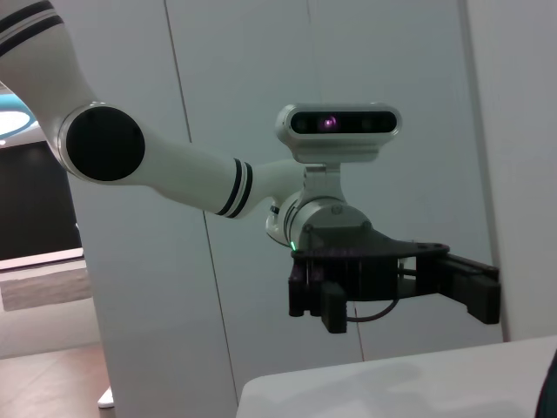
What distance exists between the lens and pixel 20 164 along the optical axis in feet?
14.663

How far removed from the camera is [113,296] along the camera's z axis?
62.07 inches

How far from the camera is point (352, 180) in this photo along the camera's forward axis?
144.3 cm

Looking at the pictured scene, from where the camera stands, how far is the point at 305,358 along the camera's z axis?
5.007 feet

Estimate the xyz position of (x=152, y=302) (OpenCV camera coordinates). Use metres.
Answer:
(-0.390, 0.271, 1.566)

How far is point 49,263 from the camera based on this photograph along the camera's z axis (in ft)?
14.827

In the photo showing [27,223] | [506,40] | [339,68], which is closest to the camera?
[506,40]

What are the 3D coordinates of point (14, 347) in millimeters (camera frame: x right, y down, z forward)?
(-1808, 917, 3561)

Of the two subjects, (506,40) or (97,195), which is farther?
(97,195)

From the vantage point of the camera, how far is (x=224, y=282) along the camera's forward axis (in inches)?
60.58

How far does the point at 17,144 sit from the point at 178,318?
357.5 cm

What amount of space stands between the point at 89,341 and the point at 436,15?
3.065m

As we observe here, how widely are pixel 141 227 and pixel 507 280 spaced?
3.340 ft

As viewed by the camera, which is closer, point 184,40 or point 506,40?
point 506,40

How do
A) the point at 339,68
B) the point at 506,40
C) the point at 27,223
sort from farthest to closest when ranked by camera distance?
the point at 27,223 → the point at 339,68 → the point at 506,40

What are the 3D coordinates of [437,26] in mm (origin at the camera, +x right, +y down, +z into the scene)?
(391, -473, 1362)

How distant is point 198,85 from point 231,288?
587 millimetres

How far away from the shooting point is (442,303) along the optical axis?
1.437m

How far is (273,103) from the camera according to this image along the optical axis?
1.456 metres

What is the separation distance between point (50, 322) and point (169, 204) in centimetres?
274.8

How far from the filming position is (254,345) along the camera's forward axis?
5.082ft

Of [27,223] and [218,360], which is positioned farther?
[27,223]

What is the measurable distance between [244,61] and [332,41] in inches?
9.55
